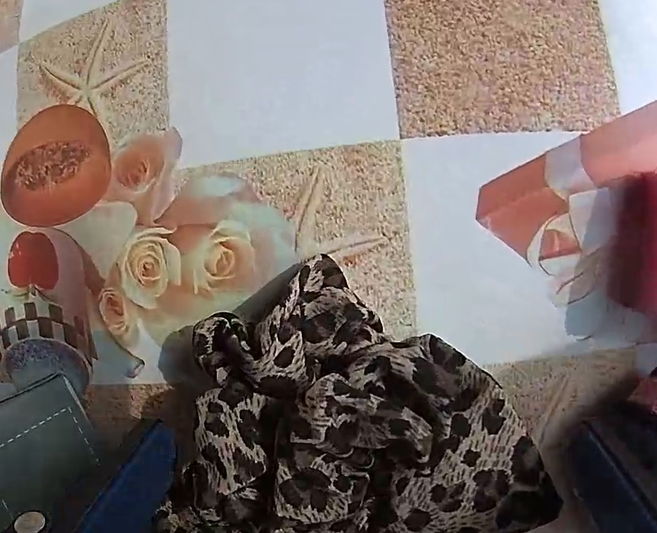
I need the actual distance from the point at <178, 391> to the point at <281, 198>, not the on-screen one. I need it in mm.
67 mm.
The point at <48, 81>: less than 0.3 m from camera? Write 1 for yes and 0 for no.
1
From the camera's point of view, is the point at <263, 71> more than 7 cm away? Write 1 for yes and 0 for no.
1
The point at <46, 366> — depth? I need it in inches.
5.6 in.
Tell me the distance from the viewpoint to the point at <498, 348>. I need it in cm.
12.1 cm.
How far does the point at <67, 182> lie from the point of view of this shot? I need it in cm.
13.6 cm.
